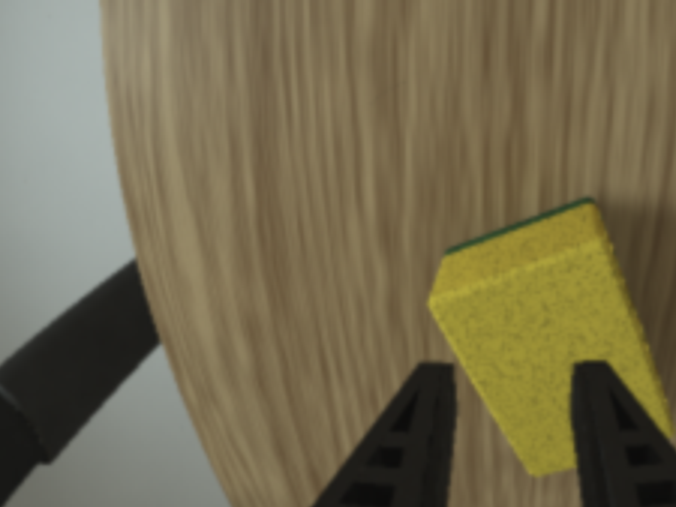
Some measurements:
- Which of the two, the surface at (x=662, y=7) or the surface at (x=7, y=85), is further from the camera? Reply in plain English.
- The surface at (x=7, y=85) is the more distant one.
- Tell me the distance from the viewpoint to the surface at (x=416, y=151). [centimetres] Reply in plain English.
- About 18.8 centimeters.
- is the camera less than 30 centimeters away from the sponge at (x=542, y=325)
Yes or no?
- Yes.
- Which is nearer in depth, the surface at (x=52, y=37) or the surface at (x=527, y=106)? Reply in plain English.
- The surface at (x=527, y=106) is closer.
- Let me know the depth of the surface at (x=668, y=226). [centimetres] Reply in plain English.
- That's 16.6 centimeters.
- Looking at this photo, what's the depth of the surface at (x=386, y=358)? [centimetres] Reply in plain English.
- Estimated at 23.5 centimeters.
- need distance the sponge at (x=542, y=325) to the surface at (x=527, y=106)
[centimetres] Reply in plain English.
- approx 7.6 centimeters
